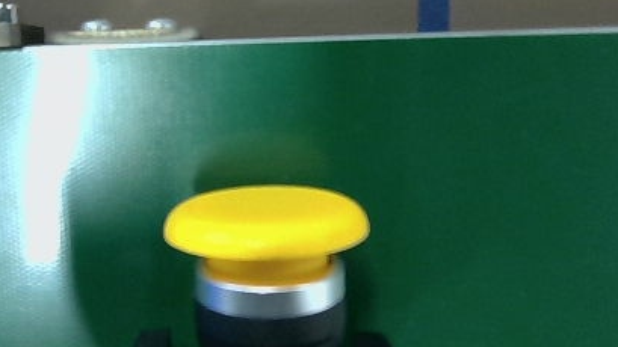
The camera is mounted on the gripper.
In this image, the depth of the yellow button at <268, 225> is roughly 13.3 cm.
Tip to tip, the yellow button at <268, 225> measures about 4.0 cm.
